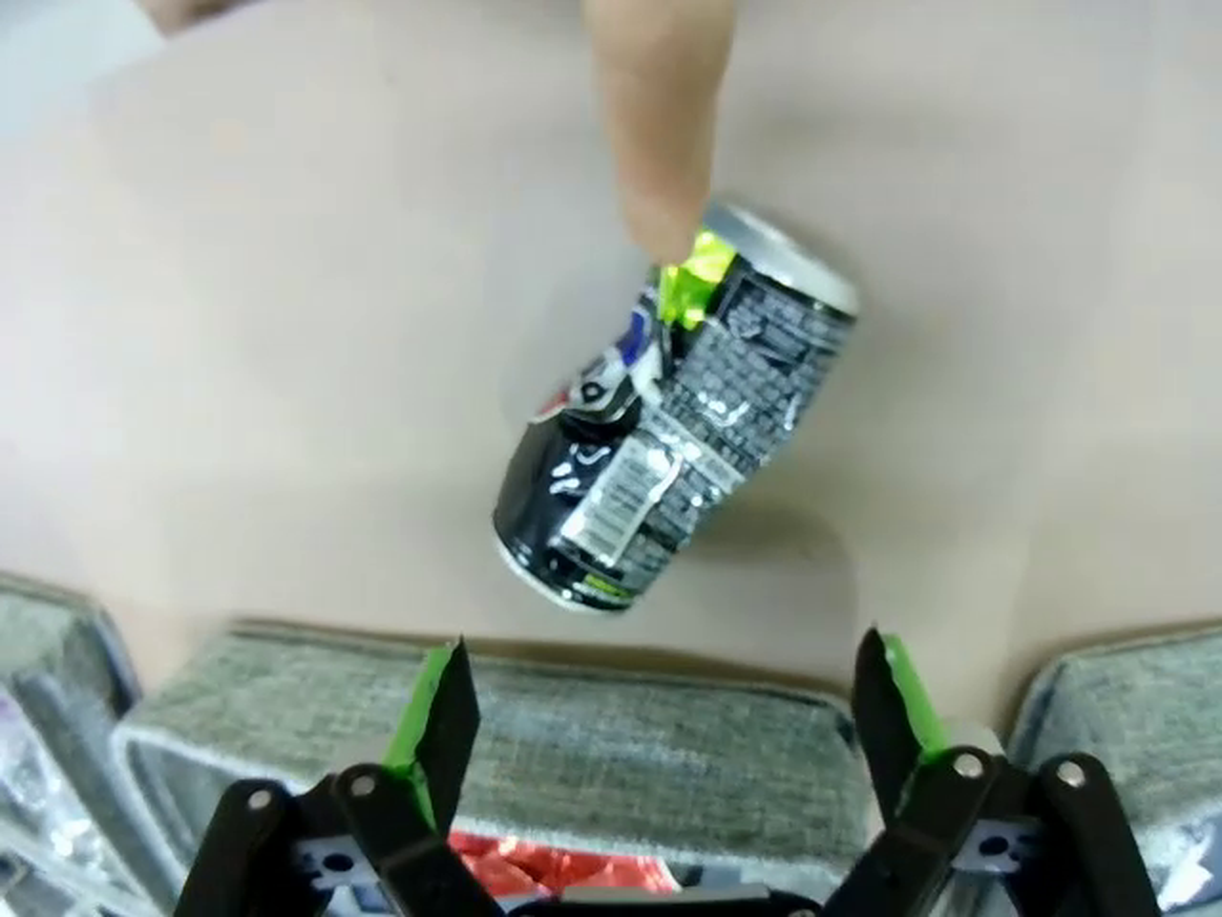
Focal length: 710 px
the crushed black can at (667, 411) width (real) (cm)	5.1
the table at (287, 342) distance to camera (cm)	23.4
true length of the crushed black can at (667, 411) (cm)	11.0
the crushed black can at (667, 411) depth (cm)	17.4
